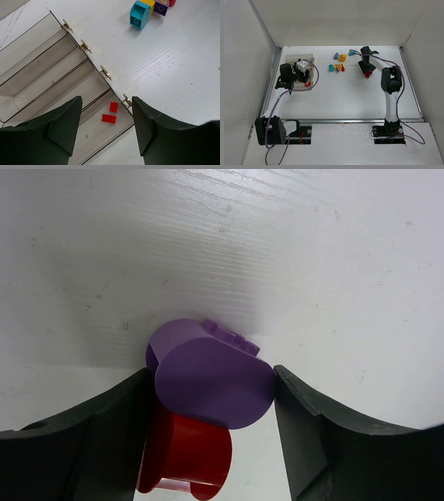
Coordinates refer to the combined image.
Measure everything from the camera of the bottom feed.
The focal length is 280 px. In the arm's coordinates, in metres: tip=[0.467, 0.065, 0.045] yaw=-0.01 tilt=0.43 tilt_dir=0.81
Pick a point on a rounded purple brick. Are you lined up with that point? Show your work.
Rounded purple brick: pixel (211, 376)
Spot straight below the gripper: (213, 372)
Offset right in the image: about -0.007 m
Offset up in the image: about 0.020 m
Image right, in the arm's axes = (cos(yaw), sin(yaw)) = (cos(-0.01), sin(-0.01)) = (1.000, -0.010)
Image up, in the arm's axes = (-sin(yaw), cos(yaw)) = (0.010, 1.000)
Move = offset right * image right + offset up * image up = -0.007 * (1.000, -0.010) + 0.020 * (0.010, 1.000) = (-0.007, 0.020) m
Goal = tip + move = (0.467, 0.065) + (-0.007, 0.020) = (0.460, 0.085) m
Length of the move = sqrt((-0.007)^2 + 0.020^2) = 0.021 m
Lined up (within 0.02 m)? 0.021 >= 0.02, so no
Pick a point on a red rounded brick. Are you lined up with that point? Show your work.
Red rounded brick: pixel (187, 459)
Spot straight below the gripper: (213, 372)
Offset right in the image: about -0.024 m
Offset up in the image: about -0.004 m
Image right, in the arm's axes = (cos(yaw), sin(yaw)) = (cos(-0.01), sin(-0.01)) = (1.000, -0.010)
Image up, in the arm's axes = (-sin(yaw), cos(yaw)) = (0.010, 1.000)
Move = offset right * image right + offset up * image up = -0.024 * (1.000, -0.010) + (-0.004) * (0.010, 1.000) = (-0.024, -0.004) m
Goal = tip + move = (0.467, 0.065) + (-0.024, -0.004) = (0.443, 0.061) m
Length of the move = sqrt((-0.024)^2 + (-0.004)^2) = 0.024 m
Lined up (within 0.02 m)? 0.024 >= 0.02, so no
